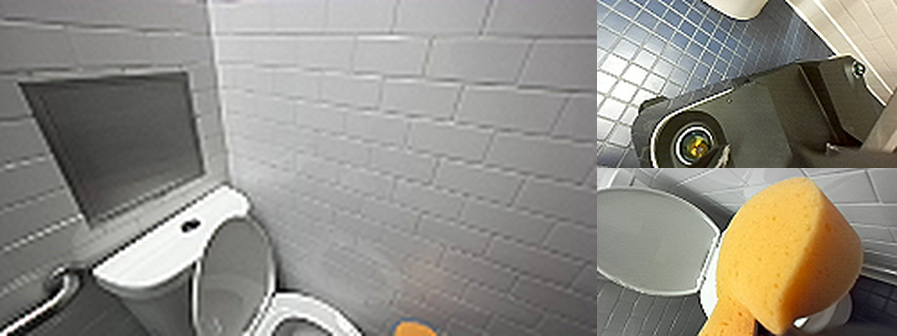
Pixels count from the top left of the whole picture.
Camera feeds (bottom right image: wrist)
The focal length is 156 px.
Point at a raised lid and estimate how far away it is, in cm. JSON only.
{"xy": [646, 240], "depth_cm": 56.8}
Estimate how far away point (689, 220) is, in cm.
62.6
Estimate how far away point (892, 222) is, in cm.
26.6
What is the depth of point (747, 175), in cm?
34.1
